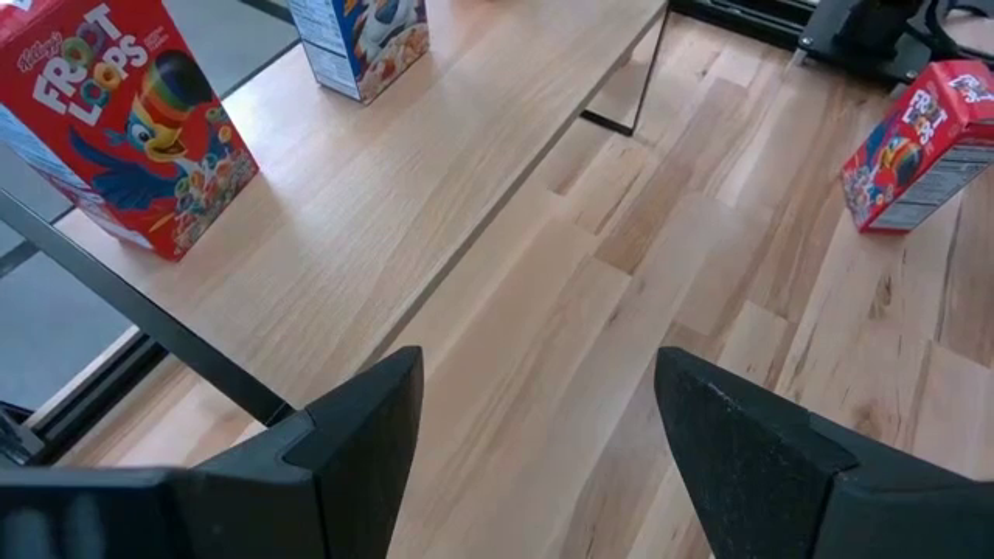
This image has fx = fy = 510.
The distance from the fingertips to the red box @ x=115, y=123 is 0.212 meters.
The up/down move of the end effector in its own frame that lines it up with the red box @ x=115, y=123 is 0.047 meters up.
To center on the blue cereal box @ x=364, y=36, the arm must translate left.
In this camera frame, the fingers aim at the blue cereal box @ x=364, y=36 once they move up.
